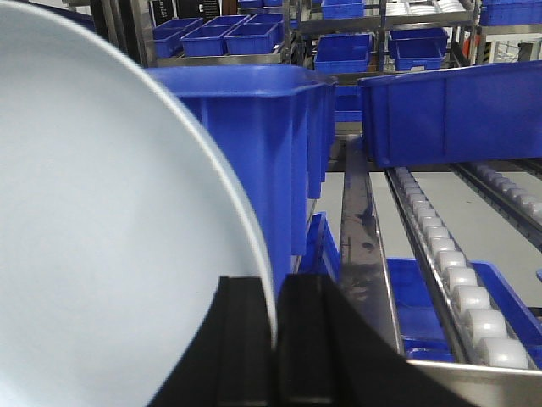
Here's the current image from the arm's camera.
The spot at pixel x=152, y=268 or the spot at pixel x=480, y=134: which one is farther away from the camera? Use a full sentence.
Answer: Of the spot at pixel x=152, y=268 and the spot at pixel x=480, y=134, the one sitting further away is the spot at pixel x=480, y=134.
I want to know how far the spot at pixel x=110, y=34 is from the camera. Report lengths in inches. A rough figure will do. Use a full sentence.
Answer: The spot at pixel x=110, y=34 sits 34 in from the camera.
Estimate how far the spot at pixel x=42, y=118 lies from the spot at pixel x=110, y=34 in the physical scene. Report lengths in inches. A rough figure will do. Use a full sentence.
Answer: The actual distance between the spot at pixel x=110, y=34 and the spot at pixel x=42, y=118 is close to 33 in.
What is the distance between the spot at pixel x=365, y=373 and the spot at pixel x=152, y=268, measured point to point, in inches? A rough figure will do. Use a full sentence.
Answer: Measured in 3D, the distance from the spot at pixel x=365, y=373 to the spot at pixel x=152, y=268 is 3 in.
